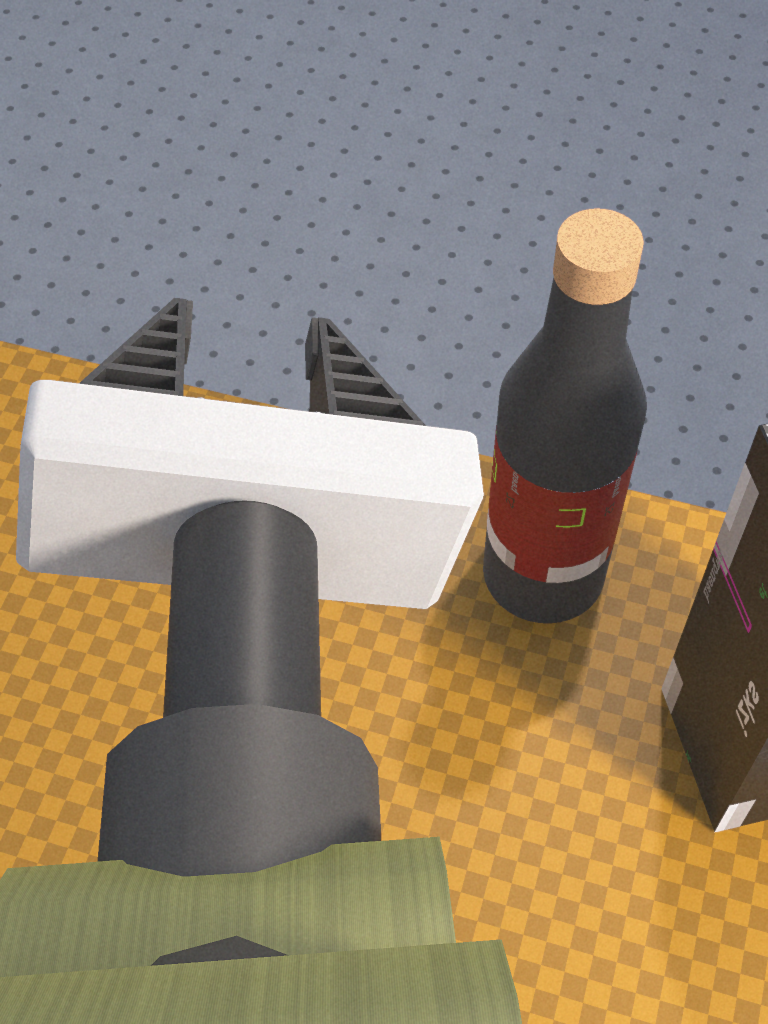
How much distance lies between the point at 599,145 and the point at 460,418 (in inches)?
22.47

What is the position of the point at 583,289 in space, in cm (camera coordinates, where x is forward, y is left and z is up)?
(48.2, -7.0, 7.8)

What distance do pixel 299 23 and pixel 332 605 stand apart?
1846 mm

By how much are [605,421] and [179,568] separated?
0.220m

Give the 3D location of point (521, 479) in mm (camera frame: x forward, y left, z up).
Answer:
(569, -57, 13)

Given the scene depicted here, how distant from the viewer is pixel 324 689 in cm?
64.3

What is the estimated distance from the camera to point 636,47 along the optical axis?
2.252 meters

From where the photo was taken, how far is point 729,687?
546 mm

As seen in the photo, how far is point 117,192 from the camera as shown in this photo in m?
2.091

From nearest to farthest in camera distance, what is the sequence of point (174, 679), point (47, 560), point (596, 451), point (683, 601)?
point (174, 679) → point (47, 560) → point (596, 451) → point (683, 601)

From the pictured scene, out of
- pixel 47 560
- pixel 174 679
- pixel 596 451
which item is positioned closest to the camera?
pixel 174 679

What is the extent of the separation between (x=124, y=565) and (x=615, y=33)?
2.088 m

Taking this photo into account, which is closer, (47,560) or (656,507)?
(47,560)

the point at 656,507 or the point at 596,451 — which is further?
the point at 656,507

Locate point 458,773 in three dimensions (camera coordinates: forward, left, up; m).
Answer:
(0.620, -0.034, -0.118)

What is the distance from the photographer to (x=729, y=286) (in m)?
1.974

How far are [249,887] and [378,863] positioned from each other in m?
0.028

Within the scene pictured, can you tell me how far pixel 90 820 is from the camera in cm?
61.0

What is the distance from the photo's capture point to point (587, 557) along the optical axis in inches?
24.12

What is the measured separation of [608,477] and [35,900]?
33.3 cm

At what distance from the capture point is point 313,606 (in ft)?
1.219

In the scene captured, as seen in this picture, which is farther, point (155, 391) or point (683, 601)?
point (683, 601)

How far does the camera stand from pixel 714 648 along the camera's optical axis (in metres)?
0.554
